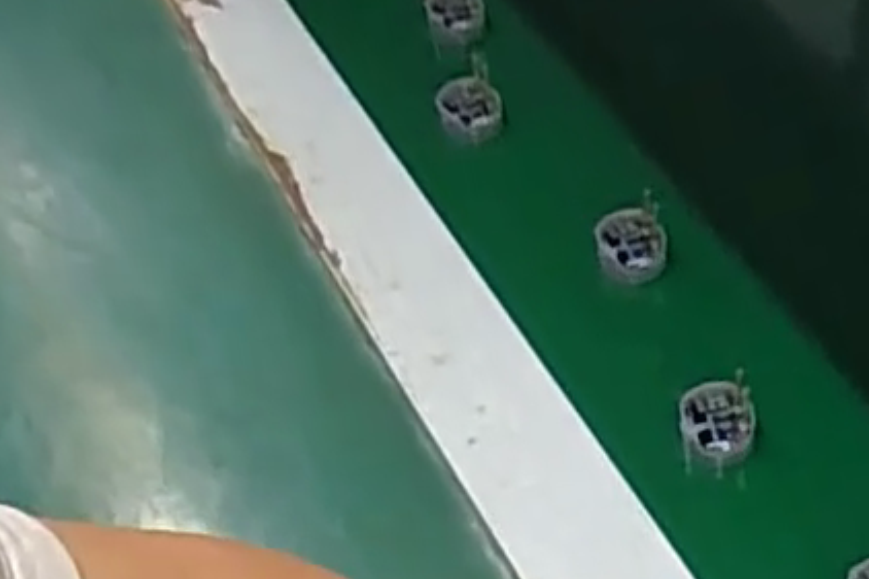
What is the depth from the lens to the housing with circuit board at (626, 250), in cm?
53.6
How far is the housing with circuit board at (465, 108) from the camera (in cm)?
60.1
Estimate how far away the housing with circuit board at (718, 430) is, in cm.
47.9
